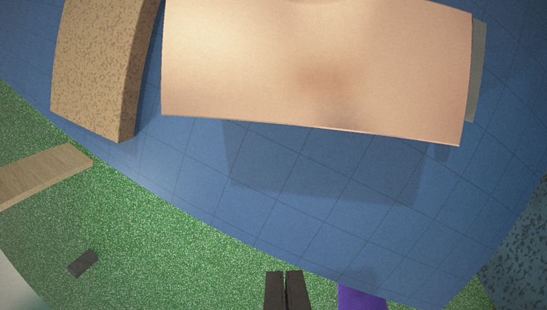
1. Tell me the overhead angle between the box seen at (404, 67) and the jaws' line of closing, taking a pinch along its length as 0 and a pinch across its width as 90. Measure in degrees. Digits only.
4
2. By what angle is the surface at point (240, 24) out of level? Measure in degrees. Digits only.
0
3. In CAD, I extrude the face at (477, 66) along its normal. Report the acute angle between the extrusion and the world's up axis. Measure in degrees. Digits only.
0
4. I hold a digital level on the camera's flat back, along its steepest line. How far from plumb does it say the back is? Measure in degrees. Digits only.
71
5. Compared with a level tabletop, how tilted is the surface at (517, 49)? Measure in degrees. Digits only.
0
